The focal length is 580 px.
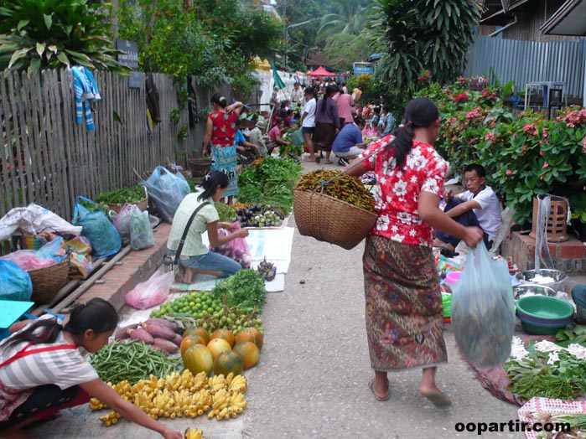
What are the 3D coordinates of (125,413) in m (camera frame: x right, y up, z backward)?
(-0.90, -1.04, -3.08)

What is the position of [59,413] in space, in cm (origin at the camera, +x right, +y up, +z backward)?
(-153, -127, -378)

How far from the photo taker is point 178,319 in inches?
200

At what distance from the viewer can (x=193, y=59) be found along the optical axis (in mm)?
12859

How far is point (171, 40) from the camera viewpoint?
40.7ft

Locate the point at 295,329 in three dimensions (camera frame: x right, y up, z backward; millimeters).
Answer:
(23, -997, -5215)

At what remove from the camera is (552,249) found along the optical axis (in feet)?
19.9

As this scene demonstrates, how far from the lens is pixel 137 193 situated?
26.0ft

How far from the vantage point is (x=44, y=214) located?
223 inches

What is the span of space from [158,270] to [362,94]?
25.4 m

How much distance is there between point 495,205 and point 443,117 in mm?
4840

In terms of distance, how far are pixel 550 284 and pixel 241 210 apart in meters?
4.90

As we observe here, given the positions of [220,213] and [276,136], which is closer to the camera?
[220,213]

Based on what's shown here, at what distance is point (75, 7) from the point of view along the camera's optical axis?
7340mm

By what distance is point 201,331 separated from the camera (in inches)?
183

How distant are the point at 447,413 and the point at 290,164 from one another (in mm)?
8691

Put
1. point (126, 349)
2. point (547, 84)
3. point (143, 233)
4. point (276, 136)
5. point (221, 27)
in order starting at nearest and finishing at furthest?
point (126, 349)
point (143, 233)
point (547, 84)
point (276, 136)
point (221, 27)

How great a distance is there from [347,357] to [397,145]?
1936mm

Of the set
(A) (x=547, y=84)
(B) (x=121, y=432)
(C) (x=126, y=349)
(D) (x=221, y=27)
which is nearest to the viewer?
(B) (x=121, y=432)

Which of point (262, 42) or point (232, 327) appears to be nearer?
point (232, 327)

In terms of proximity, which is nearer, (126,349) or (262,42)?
(126,349)

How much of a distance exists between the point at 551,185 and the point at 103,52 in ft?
20.3

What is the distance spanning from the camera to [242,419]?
148 inches
